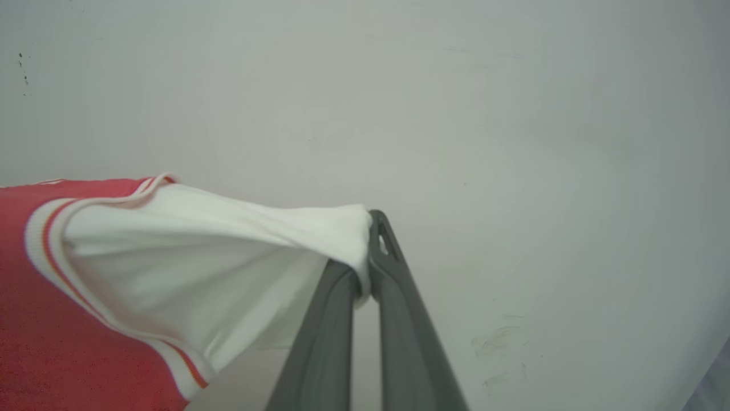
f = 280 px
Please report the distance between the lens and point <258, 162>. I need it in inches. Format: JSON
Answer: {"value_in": 14.1}
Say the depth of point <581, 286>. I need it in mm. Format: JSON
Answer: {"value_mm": 460}
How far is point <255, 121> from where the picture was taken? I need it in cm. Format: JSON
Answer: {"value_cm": 34.4}
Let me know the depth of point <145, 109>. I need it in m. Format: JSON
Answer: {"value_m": 0.326}
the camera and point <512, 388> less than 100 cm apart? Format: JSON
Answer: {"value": true}
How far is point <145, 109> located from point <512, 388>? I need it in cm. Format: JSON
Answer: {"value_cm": 74.4}
